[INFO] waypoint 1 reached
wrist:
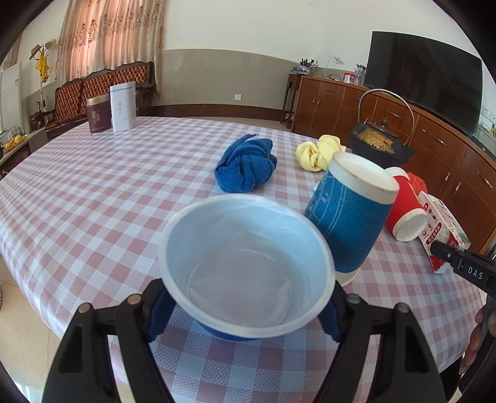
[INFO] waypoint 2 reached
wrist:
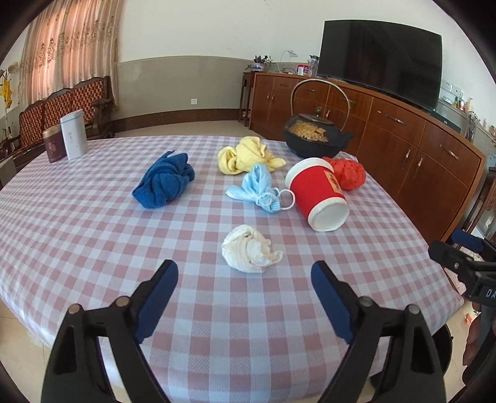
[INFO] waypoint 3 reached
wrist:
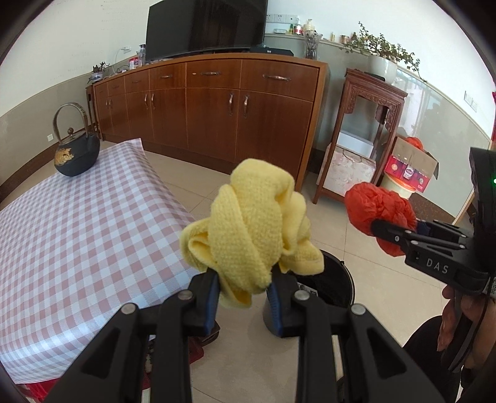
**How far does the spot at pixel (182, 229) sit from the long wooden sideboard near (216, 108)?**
0.935 meters.

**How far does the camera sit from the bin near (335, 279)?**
0.487 meters.

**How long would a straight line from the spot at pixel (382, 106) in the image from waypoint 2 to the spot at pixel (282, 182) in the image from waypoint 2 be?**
1.043 meters.

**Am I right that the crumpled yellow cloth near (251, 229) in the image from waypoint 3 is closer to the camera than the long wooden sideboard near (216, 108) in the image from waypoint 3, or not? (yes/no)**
Yes.

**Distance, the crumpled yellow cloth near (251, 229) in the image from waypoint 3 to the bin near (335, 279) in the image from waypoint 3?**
0.517 meters.

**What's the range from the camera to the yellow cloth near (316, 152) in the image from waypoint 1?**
0.265 meters.

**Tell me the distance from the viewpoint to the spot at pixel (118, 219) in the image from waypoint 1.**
0.157 meters.

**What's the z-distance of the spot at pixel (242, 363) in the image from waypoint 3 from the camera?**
0.442 meters.

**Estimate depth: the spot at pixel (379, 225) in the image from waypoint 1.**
0.098 meters.

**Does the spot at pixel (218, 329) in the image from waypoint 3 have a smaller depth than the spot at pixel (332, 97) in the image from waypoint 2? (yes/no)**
Yes.

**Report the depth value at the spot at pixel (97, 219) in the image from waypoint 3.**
0.242 meters.

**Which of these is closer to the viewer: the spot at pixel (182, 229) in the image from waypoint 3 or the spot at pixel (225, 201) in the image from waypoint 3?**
The spot at pixel (225, 201) in the image from waypoint 3.

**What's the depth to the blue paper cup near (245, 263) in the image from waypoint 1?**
0.123 meters.

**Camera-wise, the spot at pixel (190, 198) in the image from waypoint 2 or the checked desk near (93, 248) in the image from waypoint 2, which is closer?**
The checked desk near (93, 248) in the image from waypoint 2.

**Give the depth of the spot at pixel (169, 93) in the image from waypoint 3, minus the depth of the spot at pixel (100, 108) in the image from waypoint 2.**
-0.327 meters.

